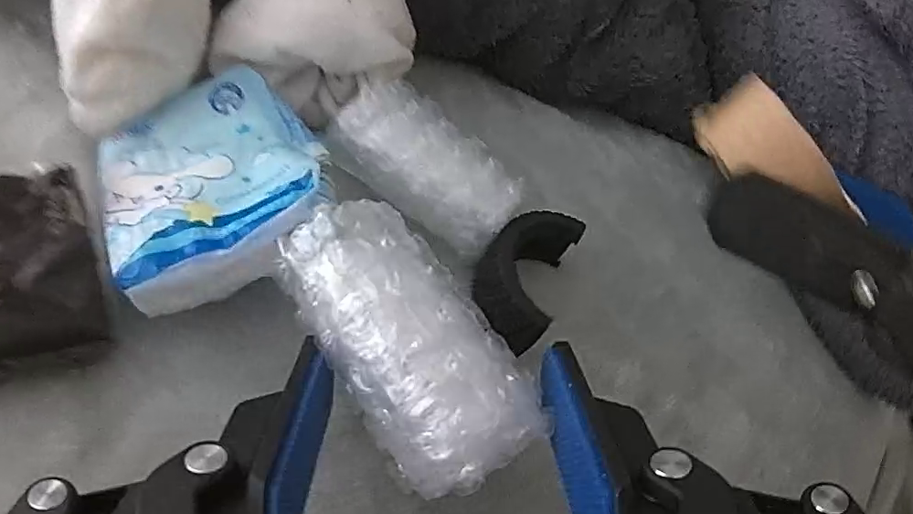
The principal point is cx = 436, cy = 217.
### Determine the vector, in mm, from the camera's origin to the core, with components along x right, y down, z forward.
68, -15, 104

### In mm, what is the displacement from the camera's optical center to the bubble-wrap roll? Use the axes x right, y down, z forward.
-4, 25, 102

### where is the blue tissue pack relative to the camera? answer as x, y, z in mm, using x right, y down, z forward.
-54, -3, 126

